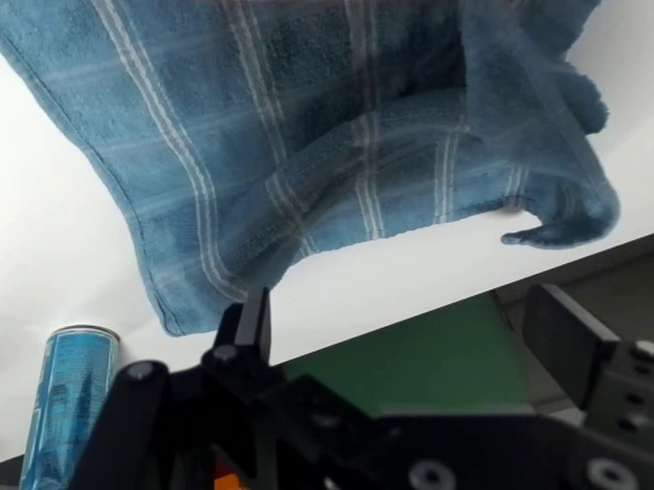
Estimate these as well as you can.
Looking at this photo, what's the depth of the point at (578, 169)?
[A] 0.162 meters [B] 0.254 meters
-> [B] 0.254 meters
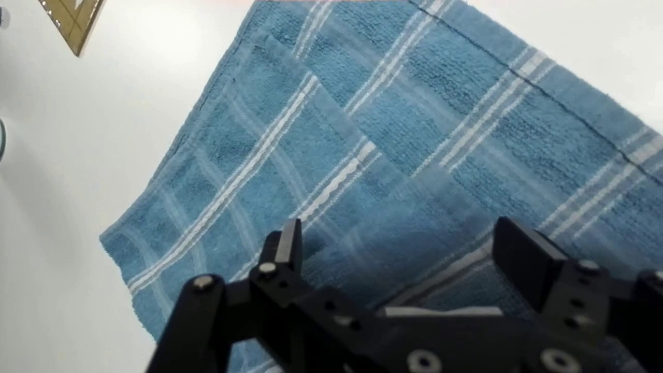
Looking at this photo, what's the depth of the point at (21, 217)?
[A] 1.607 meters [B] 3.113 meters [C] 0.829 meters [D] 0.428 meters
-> [D] 0.428 meters
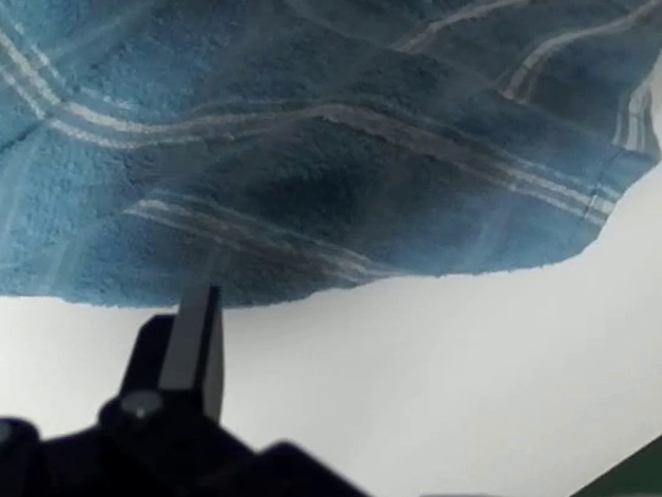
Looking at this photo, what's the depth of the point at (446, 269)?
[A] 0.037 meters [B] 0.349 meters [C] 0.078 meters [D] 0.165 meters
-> [B] 0.349 meters
